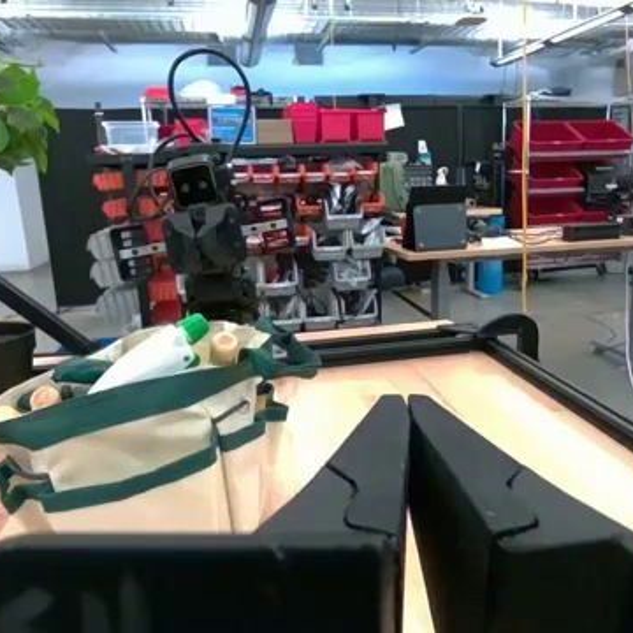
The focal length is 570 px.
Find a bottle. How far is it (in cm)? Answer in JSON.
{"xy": [160, 357], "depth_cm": 31.3}
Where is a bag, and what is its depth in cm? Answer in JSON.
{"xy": [141, 458], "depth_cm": 30.8}
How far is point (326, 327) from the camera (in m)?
2.363
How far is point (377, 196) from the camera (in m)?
2.255
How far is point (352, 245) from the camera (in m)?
2.206
